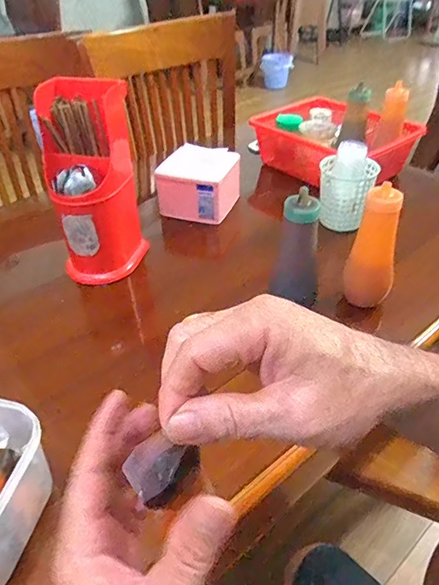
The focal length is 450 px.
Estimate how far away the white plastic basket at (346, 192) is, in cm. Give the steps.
Opposite edges: (335, 155), (335, 232)
Actual size: about 13.6 cm
Apparent size = 232 - 155 = 77 px
Depth = focal length * actual size / apparent size = 450 * 13.6 / 77 = 79.5 cm
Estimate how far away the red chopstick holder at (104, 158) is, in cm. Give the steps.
Opposite edges: (77, 77), (106, 284)
Actual size: about 31.7 cm
Apparent size = sqrt((106 - 77)^2 + (284 - 77)^2) = 209 px
Depth = focal length * actual size / apparent size = 450 * 31.7 / 209 = 68.3 cm
